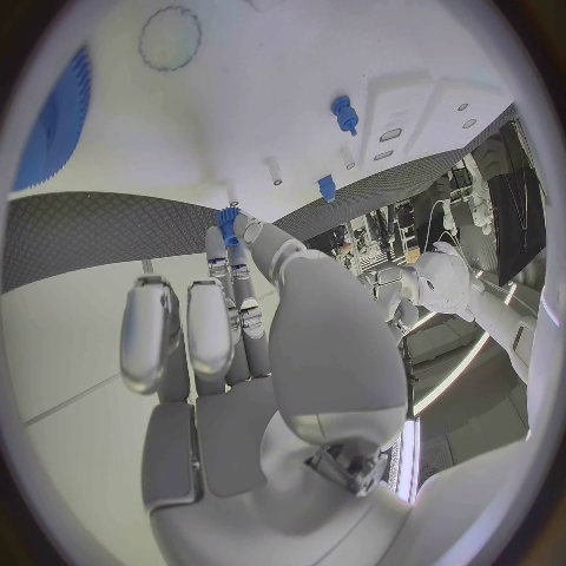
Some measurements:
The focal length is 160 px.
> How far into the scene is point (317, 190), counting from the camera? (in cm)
~22.4 cm
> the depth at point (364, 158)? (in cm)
~15.3 cm
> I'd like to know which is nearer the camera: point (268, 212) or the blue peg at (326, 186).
the blue peg at (326, 186)
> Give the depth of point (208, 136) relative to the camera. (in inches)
~3.1 in
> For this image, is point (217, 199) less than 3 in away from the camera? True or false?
false
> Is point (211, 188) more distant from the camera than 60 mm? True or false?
true
